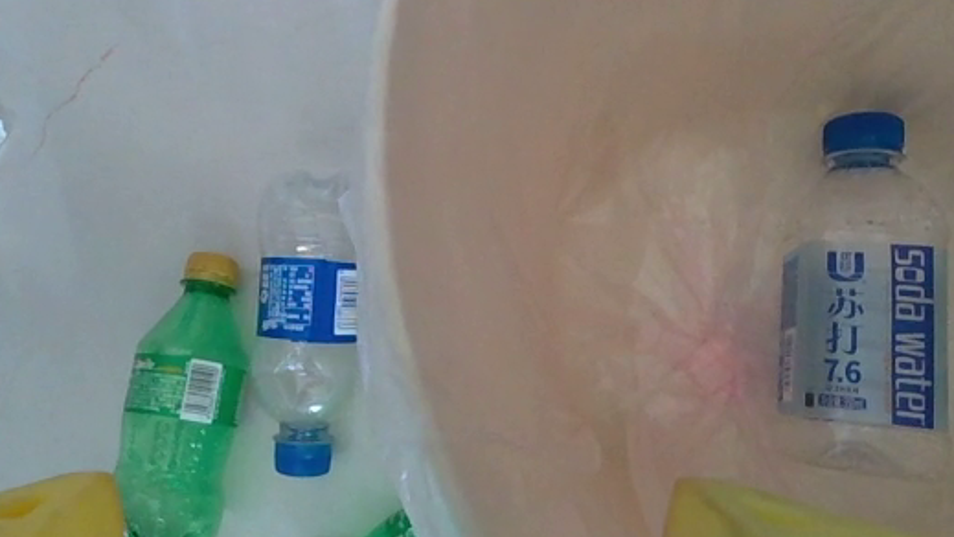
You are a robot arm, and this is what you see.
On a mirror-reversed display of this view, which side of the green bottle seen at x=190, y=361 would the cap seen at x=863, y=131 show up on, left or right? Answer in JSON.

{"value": "left"}

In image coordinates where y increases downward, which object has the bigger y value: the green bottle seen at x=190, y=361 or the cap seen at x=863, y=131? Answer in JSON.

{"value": "the green bottle"}

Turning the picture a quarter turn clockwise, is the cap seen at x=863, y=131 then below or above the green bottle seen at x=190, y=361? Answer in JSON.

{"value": "below"}

